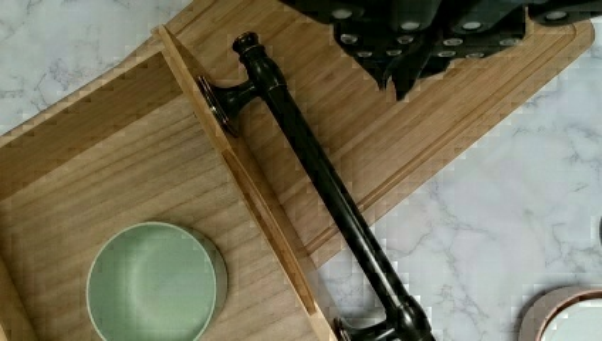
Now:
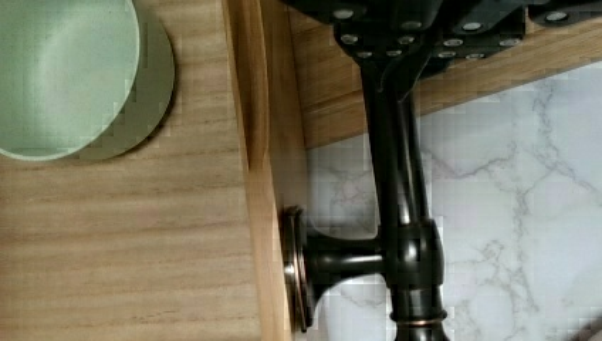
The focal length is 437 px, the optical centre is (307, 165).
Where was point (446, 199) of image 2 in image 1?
[406, 271]
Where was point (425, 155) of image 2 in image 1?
[382, 249]
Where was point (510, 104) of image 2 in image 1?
[417, 200]
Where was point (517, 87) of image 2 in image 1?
[417, 188]
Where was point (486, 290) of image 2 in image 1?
[453, 317]
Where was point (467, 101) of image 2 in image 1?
[392, 207]
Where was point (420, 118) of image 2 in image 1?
[370, 227]
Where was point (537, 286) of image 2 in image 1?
[480, 302]
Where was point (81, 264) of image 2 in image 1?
out of view
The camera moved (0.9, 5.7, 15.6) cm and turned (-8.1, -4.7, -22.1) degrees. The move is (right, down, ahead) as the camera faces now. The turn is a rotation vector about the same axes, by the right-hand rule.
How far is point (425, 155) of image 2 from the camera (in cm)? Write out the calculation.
In image 1: (382, 249)
Lens distortion: small
Corrected for the turn = (382, 249) rotated by (8.1, 4.7, 22.1) degrees = (391, 217)
Shift in y = 217 − 155 = 62 px
Pixels from centre = 217 − 165 = 52 px
Depth = (focal length × move down − pixels from centre × move ahead) / shift = (437 × 5.7 − 52 × 15.6) / 62 = (2490.9 − 811.2) / 62 = 1679.7 / 62 = 27.1 cm
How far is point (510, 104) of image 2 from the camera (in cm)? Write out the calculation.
In image 1: (417, 200)
Lens distortion: small
Corrected for the turn = (417, 200) rotated by (8.1, 4.7, 22.1) degrees = (444, 186)
Shift in y = 186 − 104 = 82 px
Pixels from centre = 186 − 165 = 21 px
Depth = (focal length × move down − pixels from centre × move ahead) / shift = (437 × 5.7 − 21 × 15.6) / 82 = (2490.9 − 327.6) / 82 = 2163.3 / 82 = 26.4 cm
